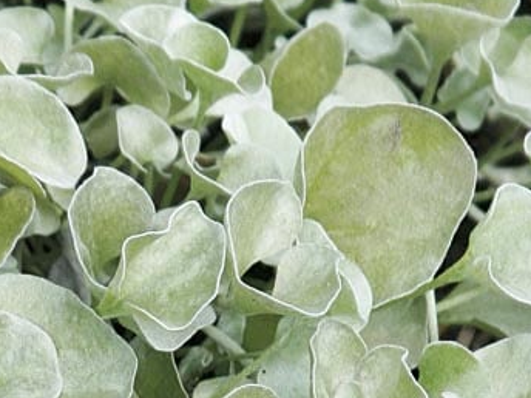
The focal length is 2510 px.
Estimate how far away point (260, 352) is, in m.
0.353
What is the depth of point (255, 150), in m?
0.353
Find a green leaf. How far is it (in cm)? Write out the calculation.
Pixel: (388, 188)
Endpoints: (365, 107), (416, 289)
Span in the image = sqrt((416 - 365)^2 + (289 - 107)^2) = 189 px
Real span: about 2.6 cm
Depth = focal length * real span / span in the image = 2510 * 2.6 / 189 = 34.5 cm
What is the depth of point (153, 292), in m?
0.332
